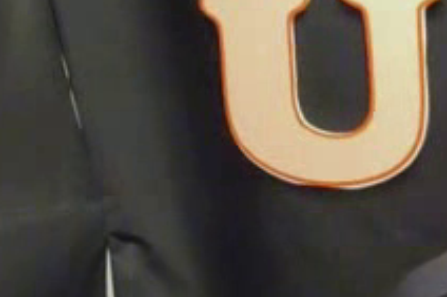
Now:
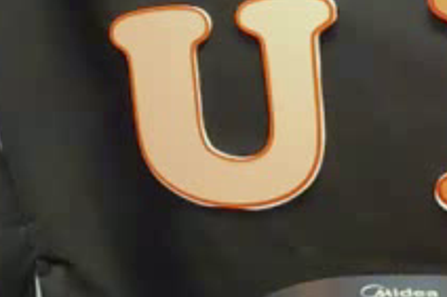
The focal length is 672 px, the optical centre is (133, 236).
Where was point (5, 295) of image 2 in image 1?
[74, 273]
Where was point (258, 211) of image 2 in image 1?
[352, 191]
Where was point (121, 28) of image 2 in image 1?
out of view
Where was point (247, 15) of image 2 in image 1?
out of view
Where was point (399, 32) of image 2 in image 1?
out of view
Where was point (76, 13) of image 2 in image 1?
out of view
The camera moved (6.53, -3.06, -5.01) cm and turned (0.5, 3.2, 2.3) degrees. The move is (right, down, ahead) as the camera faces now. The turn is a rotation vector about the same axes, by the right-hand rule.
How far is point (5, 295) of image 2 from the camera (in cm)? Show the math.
Same point in image 1: (74, 273)
Lens distortion: too large to triangulate
Depth by eye ≈ 111.4 cm
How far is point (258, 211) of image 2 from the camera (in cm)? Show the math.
Same point in image 1: (352, 191)
Lens distortion: too large to triangulate
Depth by eye ≈ 91.5 cm
